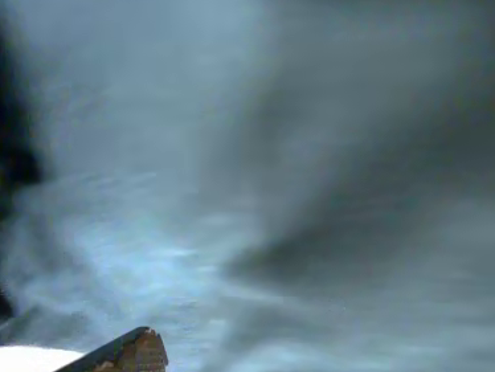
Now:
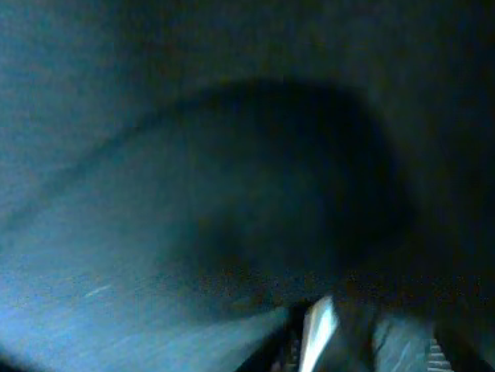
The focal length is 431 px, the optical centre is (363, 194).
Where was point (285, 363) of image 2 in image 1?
on the gripper
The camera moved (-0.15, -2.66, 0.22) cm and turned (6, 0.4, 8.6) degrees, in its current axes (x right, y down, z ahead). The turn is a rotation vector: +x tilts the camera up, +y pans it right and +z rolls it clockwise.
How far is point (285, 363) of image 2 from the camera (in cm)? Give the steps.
In image 1: it moves with the camera, so can't triangulate
Estimated depth: about 8.3 cm
